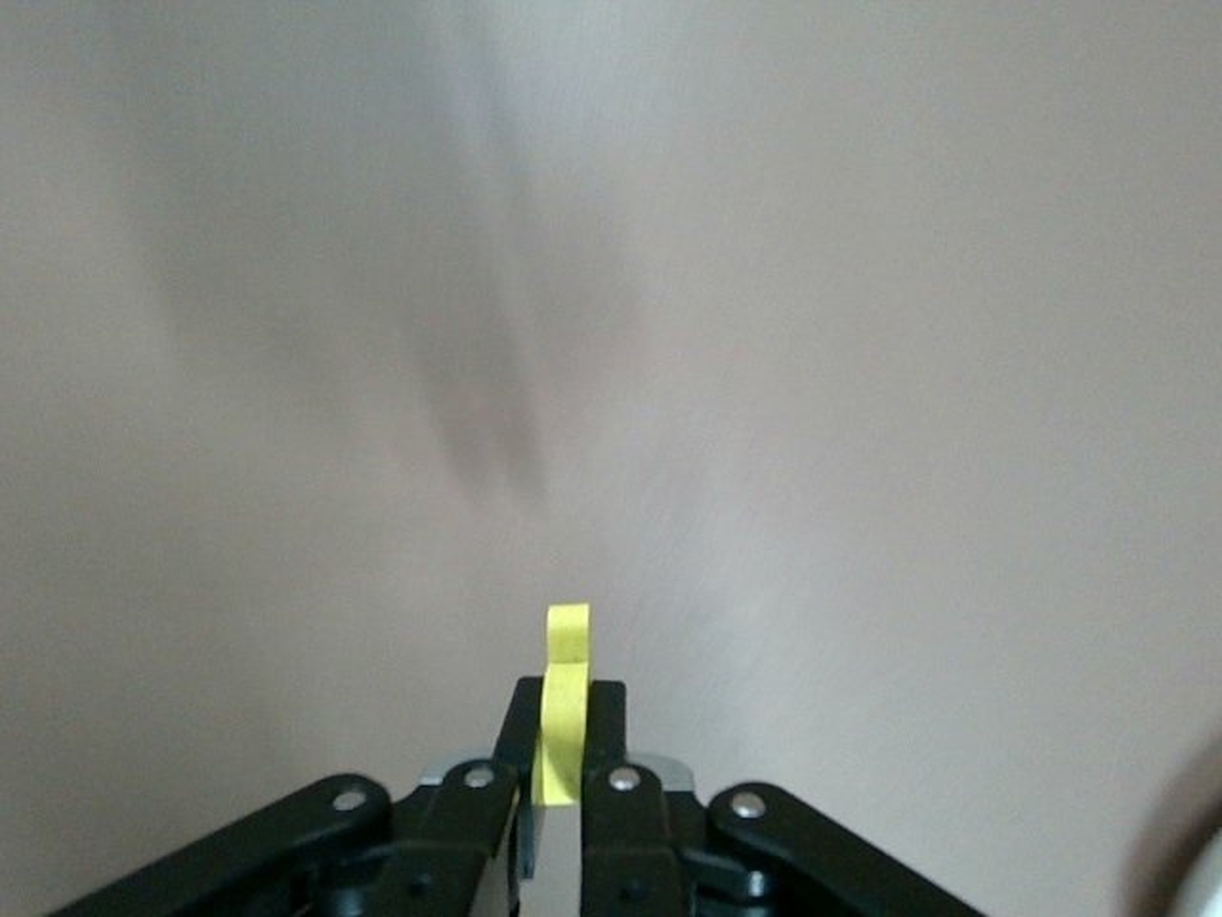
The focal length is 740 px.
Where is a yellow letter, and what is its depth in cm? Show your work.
Position in the image: (560, 719)
Edge pixels: (555, 805), (572, 605)
Apparent size = sqrt((572 - 555)^2 + (805 - 605)^2) = 201 px
True size: about 3.9 cm
Distance = focal length * true size / apparent size = 740 * 3.9 / 201 = 14.4 cm
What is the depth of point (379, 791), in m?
0.114
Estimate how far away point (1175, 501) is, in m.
0.248
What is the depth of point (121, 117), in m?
0.197
